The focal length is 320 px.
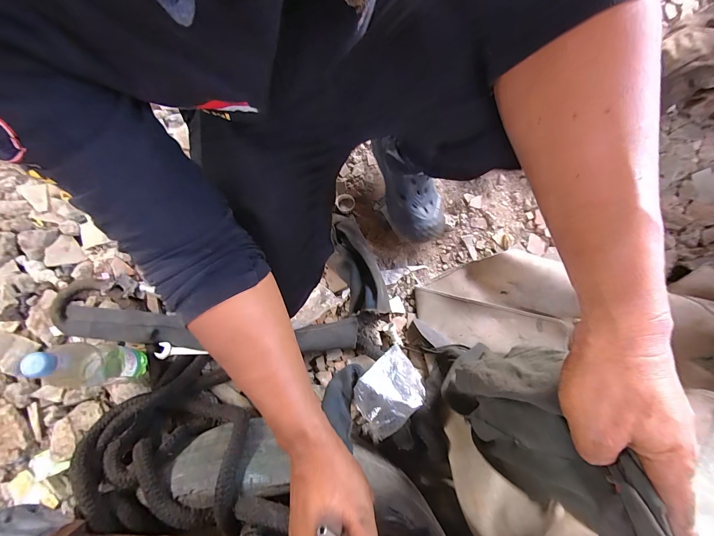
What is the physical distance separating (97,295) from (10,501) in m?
0.418

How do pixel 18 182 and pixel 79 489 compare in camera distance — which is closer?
pixel 79 489

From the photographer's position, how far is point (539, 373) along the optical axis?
283 millimetres

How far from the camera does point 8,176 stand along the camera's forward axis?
0.744 m

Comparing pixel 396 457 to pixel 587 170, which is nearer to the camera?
pixel 587 170

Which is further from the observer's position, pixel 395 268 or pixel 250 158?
pixel 395 268

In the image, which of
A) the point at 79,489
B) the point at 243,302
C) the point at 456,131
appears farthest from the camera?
the point at 79,489

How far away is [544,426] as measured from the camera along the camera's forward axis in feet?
0.874

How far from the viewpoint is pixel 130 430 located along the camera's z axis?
0.537 meters

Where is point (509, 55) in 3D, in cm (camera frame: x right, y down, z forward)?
(10.3, -14.3, 21.5)

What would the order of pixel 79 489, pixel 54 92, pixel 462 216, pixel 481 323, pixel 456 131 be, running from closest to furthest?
1. pixel 54 92
2. pixel 456 131
3. pixel 79 489
4. pixel 481 323
5. pixel 462 216

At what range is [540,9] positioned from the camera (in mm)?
190

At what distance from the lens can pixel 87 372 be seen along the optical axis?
1.612 ft

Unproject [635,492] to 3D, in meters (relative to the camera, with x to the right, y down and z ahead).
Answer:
(0.169, 0.136, 0.193)

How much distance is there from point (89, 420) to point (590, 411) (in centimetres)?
82.5

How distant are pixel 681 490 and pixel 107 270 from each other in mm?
897

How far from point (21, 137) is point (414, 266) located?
60.6cm

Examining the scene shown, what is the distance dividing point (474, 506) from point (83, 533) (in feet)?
1.855

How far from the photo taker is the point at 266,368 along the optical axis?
0.290 metres

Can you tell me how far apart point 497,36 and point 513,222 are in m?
0.573

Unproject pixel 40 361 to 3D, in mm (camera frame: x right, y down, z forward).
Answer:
(-421, 124, 423)

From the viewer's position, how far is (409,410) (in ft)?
1.683

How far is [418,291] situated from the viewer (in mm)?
671
